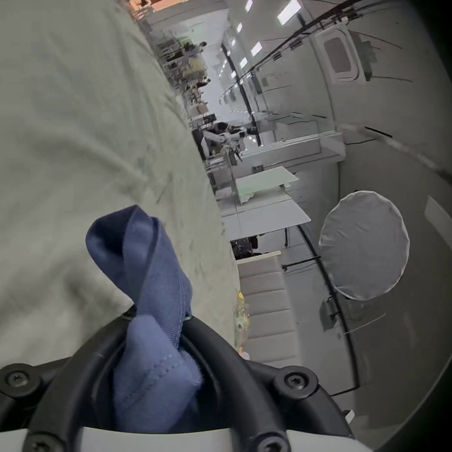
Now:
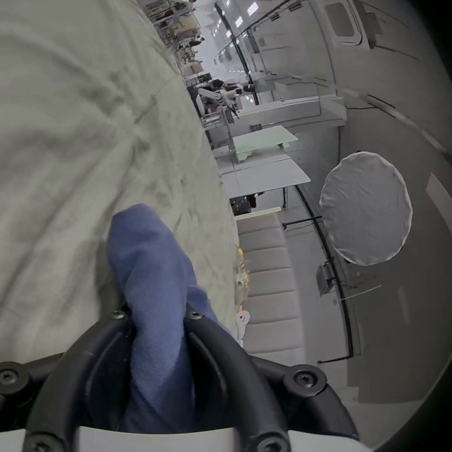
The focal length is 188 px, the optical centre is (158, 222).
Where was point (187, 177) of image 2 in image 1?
[195, 239]
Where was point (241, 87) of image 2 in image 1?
[244, 130]
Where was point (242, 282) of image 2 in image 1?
[242, 326]
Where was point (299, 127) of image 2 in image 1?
[299, 167]
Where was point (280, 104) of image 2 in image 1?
[281, 144]
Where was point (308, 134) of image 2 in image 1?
[308, 172]
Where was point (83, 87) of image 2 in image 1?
[120, 184]
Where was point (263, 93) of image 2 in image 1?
[265, 133]
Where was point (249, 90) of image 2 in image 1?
[252, 133]
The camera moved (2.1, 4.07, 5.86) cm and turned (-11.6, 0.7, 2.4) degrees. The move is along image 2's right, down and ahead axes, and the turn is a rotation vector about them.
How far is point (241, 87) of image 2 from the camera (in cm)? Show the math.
Same point in image 1: (244, 130)
Lens distortion: too large to triangulate
Depth ≈ 297.5 cm
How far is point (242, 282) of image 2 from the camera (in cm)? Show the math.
Same point in image 1: (242, 326)
Lens distortion: too large to triangulate
Depth ≈ 80.3 cm
